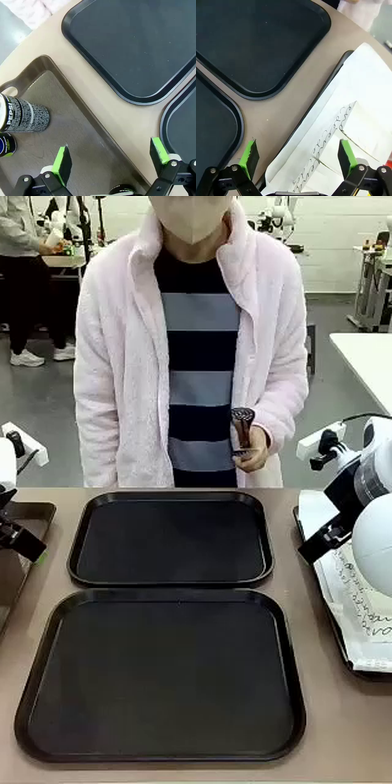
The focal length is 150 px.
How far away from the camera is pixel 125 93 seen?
0.795 feet

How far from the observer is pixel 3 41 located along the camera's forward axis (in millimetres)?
1249

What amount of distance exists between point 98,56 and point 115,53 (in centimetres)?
3.2

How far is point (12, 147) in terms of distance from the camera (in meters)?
0.255

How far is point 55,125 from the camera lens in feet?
0.844

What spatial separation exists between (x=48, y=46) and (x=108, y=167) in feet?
0.868

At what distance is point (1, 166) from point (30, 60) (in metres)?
0.261

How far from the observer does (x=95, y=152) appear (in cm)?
23.7

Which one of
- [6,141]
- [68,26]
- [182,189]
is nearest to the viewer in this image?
[182,189]

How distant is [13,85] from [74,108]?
142 millimetres

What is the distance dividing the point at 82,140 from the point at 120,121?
70 millimetres

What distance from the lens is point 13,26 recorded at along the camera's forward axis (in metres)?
1.248

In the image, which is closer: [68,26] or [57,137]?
[57,137]

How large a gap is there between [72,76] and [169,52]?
18.2cm

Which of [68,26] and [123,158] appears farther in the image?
[68,26]

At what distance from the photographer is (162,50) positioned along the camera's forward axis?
23.9cm

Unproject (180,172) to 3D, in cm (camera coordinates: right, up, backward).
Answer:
(5.8, -5.2, -8.3)

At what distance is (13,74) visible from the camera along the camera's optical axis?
303 mm

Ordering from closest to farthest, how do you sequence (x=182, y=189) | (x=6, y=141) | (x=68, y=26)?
(x=182, y=189) < (x=6, y=141) < (x=68, y=26)

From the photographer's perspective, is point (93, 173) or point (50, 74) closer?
point (93, 173)

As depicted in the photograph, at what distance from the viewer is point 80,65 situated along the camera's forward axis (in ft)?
0.881

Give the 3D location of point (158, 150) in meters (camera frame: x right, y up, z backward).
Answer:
(0.049, -0.042, -0.107)

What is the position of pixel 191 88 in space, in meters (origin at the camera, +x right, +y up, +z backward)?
(0.162, 0.017, -0.220)
